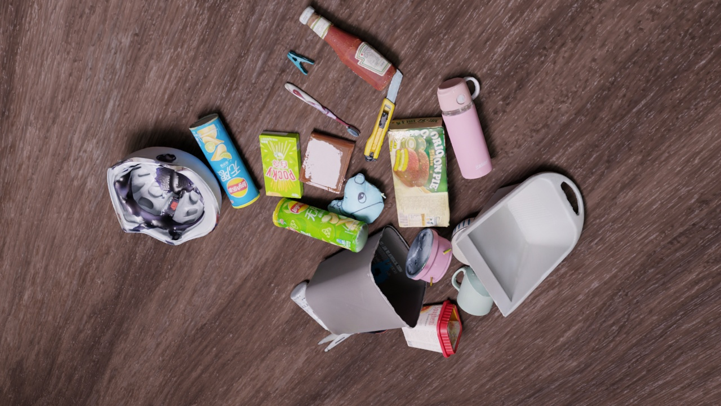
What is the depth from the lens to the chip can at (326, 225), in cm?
118.2
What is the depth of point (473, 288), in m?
1.191
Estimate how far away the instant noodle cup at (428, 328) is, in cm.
131.1
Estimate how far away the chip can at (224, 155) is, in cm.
116.8
